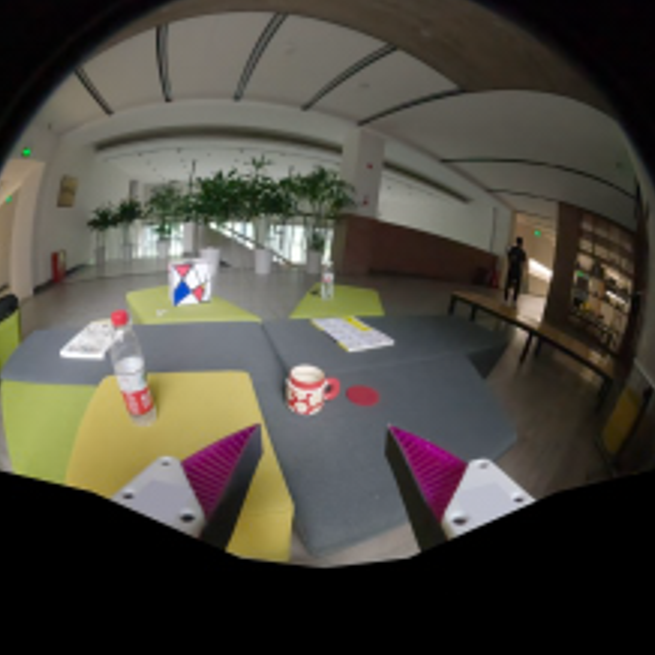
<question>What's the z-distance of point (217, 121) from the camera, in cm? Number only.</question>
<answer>360.5</answer>
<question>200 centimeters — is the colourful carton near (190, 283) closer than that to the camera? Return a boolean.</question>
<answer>True</answer>
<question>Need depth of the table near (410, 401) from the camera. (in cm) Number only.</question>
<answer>69.3</answer>
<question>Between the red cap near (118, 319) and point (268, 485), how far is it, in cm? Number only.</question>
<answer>36.4</answer>
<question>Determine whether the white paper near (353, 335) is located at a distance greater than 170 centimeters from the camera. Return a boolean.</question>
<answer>False</answer>
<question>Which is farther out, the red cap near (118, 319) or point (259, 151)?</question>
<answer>point (259, 151)</answer>
